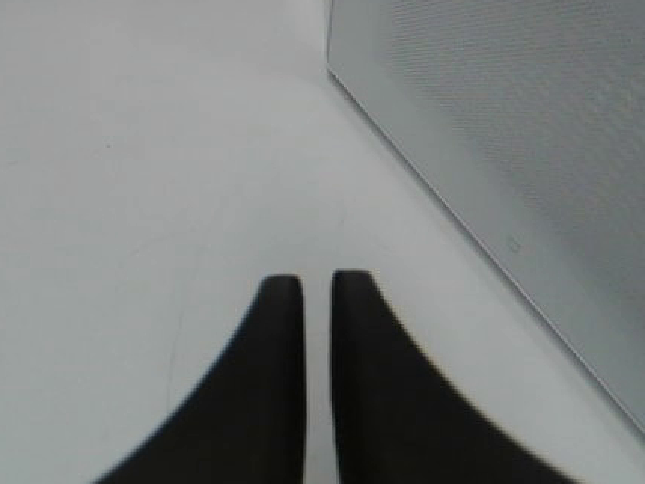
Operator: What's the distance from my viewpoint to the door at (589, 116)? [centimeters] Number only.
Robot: 29.7
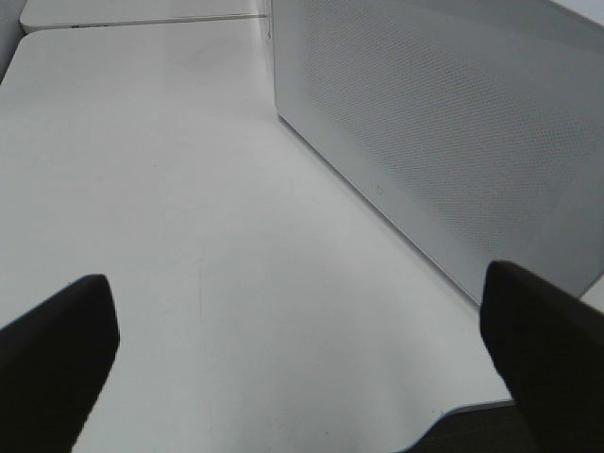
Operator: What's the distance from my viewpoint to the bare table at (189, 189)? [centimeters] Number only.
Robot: 47.7
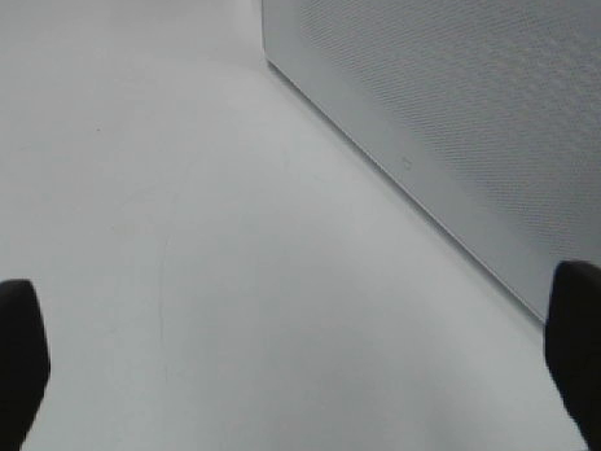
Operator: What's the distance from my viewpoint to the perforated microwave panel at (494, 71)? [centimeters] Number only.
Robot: 32.3
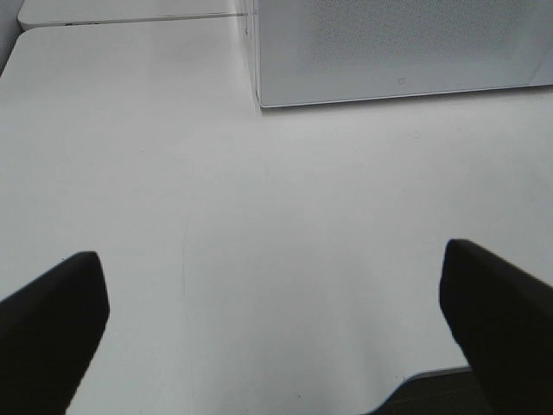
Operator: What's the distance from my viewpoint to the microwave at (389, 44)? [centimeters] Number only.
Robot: 47.8
